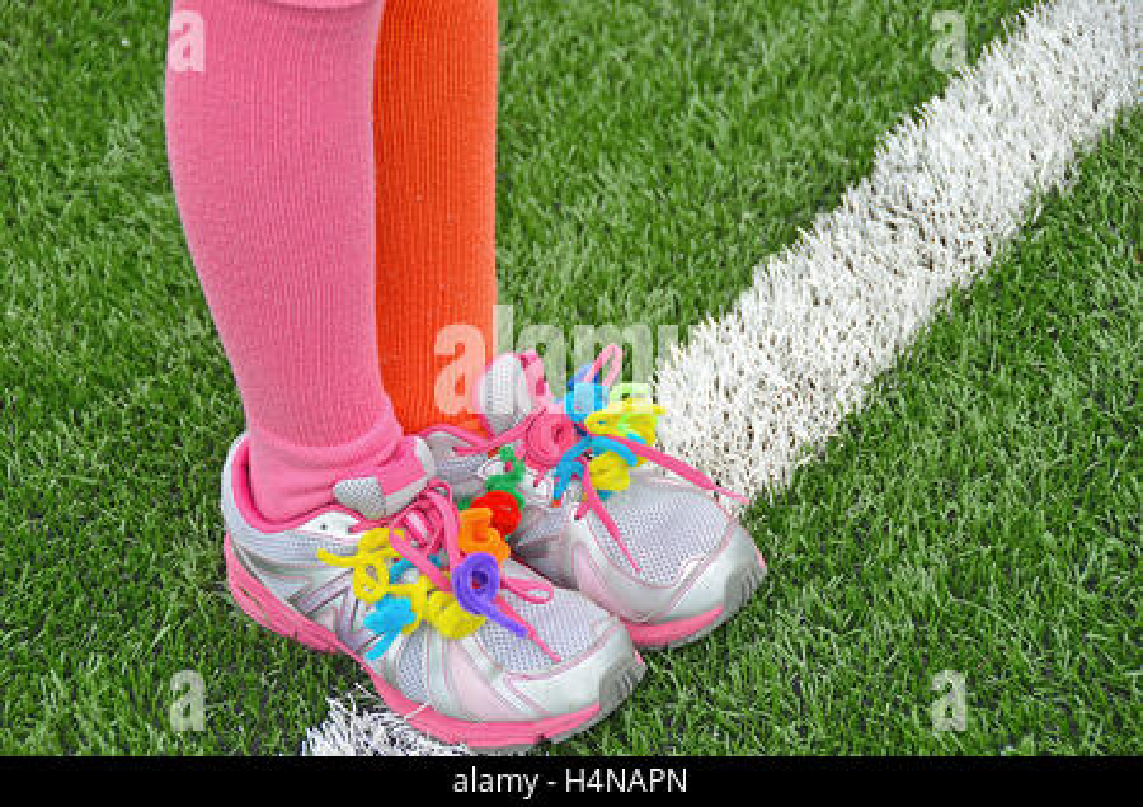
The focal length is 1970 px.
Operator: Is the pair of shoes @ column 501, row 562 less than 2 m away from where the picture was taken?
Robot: yes
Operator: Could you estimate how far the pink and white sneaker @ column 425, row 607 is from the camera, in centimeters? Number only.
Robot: 93.6
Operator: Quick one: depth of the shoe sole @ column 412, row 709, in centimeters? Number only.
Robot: 95.5
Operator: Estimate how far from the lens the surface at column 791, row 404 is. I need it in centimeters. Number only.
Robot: 112.9
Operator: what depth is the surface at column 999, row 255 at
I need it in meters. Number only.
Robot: 1.214
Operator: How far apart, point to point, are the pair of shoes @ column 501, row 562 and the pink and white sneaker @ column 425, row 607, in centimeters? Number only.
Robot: 5.0
